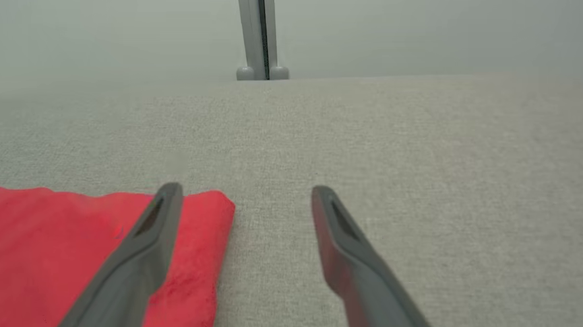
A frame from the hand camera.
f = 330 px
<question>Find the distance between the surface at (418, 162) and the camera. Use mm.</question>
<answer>approx. 278 mm</answer>
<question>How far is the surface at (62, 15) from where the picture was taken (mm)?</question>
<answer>approx. 625 mm</answer>
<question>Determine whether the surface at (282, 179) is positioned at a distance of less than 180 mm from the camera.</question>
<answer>no</answer>
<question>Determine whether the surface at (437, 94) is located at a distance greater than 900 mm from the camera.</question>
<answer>no</answer>
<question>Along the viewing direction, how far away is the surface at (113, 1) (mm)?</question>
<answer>approx. 607 mm</answer>
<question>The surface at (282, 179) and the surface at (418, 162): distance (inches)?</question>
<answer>approx. 4.4 in</answer>
